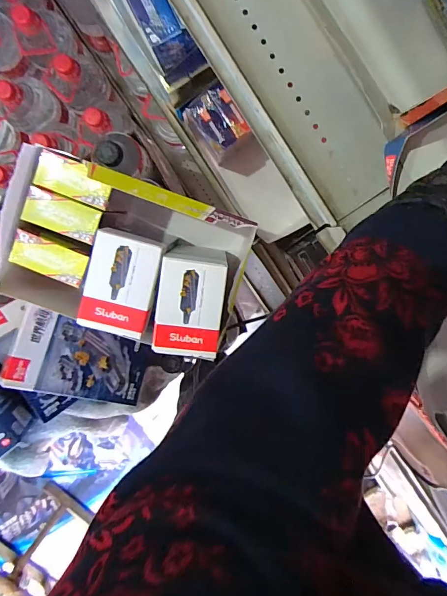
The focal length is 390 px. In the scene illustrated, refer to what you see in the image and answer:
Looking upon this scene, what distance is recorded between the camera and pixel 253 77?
1.086ft

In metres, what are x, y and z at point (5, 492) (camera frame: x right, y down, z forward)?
(-0.683, 0.606, 1.318)

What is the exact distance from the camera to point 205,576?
14.2 cm

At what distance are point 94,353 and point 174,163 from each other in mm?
646

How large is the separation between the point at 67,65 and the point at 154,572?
0.776 m

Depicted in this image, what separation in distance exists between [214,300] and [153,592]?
24.8 cm

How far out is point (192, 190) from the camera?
3.219ft

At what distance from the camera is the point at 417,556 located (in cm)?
127.2

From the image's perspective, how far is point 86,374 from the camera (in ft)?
1.437

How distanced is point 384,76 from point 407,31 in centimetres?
4.2

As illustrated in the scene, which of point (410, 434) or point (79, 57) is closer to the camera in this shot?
point (410, 434)

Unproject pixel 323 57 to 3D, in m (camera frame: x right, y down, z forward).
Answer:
(0.091, -0.219, 0.332)

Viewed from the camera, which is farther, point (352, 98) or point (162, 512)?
point (352, 98)

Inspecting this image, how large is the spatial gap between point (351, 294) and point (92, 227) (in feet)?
0.902

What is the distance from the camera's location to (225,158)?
600 mm

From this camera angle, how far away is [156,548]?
0.483 ft

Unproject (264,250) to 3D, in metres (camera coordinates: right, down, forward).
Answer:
(0.069, -0.082, 0.639)

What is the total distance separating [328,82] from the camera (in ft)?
1.103

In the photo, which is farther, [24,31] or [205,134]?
[24,31]

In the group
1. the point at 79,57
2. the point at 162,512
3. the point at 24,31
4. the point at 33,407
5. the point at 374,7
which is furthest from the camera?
the point at 79,57

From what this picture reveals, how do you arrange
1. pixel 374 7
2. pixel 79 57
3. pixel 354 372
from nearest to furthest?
pixel 354 372 < pixel 374 7 < pixel 79 57

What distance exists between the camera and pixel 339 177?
0.355m

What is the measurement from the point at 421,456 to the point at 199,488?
677 mm
